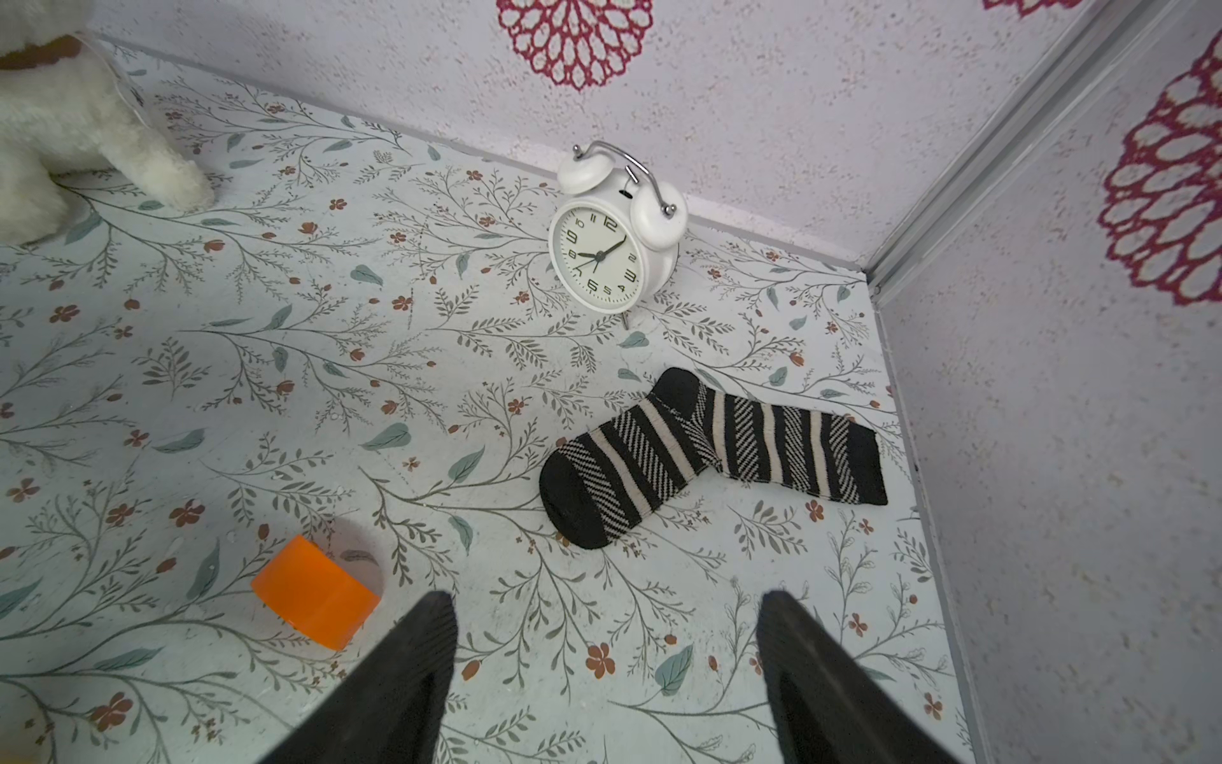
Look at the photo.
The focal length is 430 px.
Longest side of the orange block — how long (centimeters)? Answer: 6.1 cm
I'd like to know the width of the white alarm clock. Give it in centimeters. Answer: 11.1 cm
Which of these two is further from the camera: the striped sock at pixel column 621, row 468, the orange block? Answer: The striped sock
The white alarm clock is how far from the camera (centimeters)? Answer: 33.8 cm
